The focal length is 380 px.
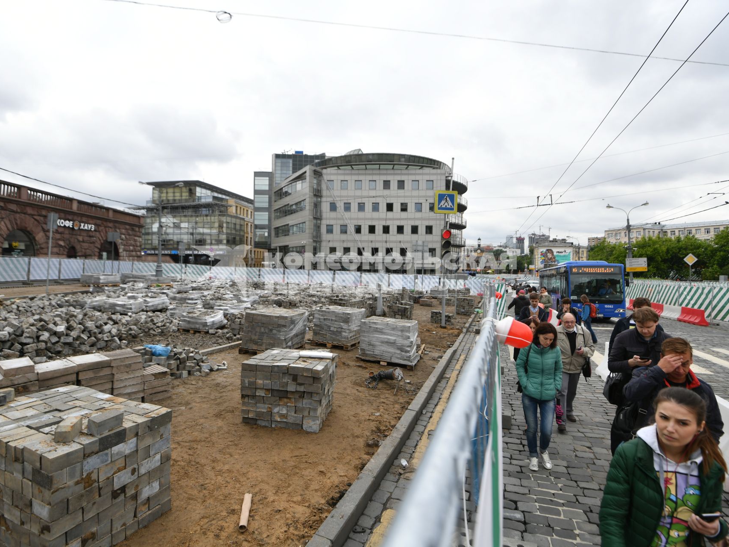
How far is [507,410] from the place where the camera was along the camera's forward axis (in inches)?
279

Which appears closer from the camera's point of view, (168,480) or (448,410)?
(448,410)

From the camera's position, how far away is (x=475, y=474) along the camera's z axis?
71.4 inches

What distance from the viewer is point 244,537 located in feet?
12.0

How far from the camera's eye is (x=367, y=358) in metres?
10.3

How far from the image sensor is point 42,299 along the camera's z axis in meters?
16.5

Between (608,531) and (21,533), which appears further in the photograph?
(21,533)

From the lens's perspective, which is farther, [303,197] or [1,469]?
[303,197]

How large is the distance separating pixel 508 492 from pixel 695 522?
8.31 ft

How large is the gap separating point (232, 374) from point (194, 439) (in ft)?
10.7

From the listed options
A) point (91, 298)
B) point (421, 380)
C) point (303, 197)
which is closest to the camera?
point (421, 380)

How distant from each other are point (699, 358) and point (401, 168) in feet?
165

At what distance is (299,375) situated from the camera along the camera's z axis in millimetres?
5869

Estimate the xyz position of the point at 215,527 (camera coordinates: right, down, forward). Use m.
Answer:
(-1.50, 2.54, 3.77)

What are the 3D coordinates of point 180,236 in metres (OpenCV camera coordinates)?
(-29.65, -6.01, 60.02)

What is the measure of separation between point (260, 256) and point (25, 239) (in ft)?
135

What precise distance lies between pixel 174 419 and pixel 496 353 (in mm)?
5204

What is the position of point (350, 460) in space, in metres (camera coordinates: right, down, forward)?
(-0.20, 2.56, 5.21)

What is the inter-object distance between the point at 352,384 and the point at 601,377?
5975 mm

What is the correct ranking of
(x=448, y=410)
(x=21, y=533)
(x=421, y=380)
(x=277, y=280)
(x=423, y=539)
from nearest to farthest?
(x=423, y=539) < (x=448, y=410) < (x=21, y=533) < (x=421, y=380) < (x=277, y=280)

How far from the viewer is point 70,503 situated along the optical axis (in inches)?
121

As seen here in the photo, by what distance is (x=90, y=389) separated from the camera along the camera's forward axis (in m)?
4.49

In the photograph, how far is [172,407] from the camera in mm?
6602
